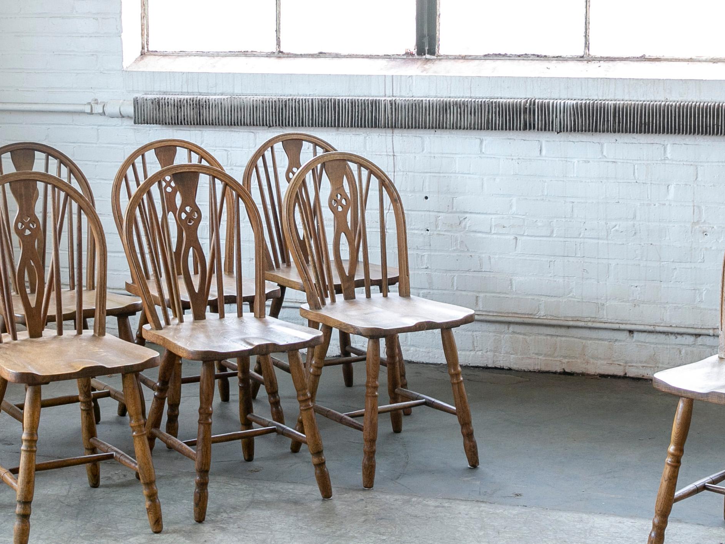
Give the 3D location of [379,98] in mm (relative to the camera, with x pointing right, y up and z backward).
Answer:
(62, 637, -4421)

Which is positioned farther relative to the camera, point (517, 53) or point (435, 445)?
point (517, 53)

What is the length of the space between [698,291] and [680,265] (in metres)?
0.11

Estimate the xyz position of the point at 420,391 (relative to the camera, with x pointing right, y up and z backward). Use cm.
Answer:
(20, -42, -416)

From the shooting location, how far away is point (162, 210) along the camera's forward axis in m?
3.33

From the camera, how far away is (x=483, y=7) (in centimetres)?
454

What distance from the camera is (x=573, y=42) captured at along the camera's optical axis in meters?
4.46

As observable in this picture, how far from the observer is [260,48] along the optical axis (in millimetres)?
4781

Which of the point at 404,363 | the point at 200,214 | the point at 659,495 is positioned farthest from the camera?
the point at 404,363

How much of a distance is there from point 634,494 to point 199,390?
1198 mm

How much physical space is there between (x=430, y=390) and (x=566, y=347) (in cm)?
58

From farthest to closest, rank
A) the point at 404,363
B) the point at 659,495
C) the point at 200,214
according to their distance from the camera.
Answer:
the point at 404,363 > the point at 200,214 > the point at 659,495

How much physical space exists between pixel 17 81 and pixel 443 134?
1.75m

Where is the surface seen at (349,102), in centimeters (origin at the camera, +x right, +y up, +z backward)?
(-5, 63, -444)

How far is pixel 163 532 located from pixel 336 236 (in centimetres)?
108

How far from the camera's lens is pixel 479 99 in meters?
4.33

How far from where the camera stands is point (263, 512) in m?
3.04

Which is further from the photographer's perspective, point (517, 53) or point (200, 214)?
point (517, 53)

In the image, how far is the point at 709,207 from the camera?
4.16 meters

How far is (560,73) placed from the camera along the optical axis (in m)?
4.35

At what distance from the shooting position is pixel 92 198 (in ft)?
12.4

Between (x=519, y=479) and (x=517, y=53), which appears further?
(x=517, y=53)

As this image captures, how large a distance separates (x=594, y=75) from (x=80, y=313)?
2.10m
